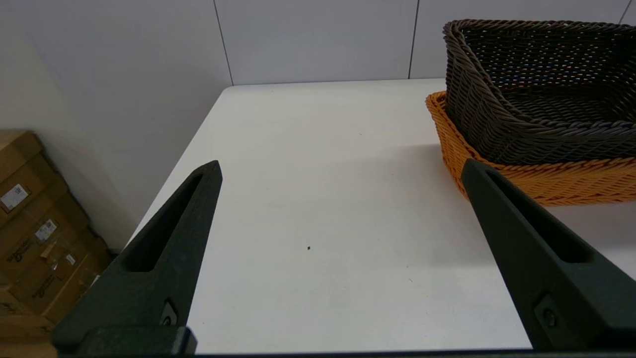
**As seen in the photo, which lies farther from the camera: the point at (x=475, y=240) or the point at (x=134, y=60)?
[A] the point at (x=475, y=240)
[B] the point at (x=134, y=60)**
[B]

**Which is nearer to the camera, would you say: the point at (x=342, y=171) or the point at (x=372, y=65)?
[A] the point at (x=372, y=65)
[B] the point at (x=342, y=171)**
[B]

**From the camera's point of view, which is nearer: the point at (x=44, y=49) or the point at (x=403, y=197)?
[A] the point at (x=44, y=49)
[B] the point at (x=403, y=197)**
[B]

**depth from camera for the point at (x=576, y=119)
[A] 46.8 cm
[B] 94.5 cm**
[A]

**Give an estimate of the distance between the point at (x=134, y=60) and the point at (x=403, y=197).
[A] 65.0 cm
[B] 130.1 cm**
[A]

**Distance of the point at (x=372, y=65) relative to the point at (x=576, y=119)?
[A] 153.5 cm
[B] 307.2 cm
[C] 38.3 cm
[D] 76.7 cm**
[C]

